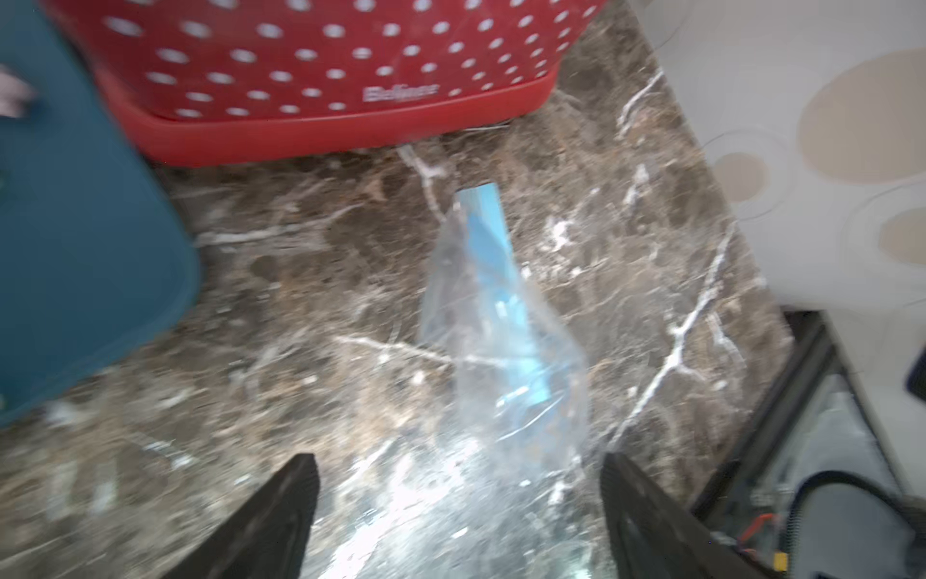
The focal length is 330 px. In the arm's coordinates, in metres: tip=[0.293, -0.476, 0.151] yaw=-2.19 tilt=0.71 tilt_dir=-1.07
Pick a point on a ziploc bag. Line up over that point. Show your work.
Ziploc bag: at (548, 366)
Where the gripper would land: (389, 400)
Gap right in the picture ≈ 0.123 m
Gap up in the picture ≈ 0.018 m
Picture right, in the arm's axes = (cos(yaw), sin(yaw)) = (cos(-2.19), sin(-2.19)) = (-0.580, -0.814)
Picture up, in the arm's axes = (-sin(yaw), cos(yaw)) = (0.814, -0.580)
Move = gap right * picture right + gap up * picture up = 0.123 * (-0.580, -0.814) + 0.018 * (0.814, -0.580) = (-0.057, -0.111) m
Goal = tip + move = (0.293, -0.476) + (-0.057, -0.111) = (0.236, -0.587) m
Distance to move = sqrt((-0.057)^2 + (-0.111)^2) = 0.125 m
Lined up already (within 0.02 m)? 0.125 >= 0.02, so no
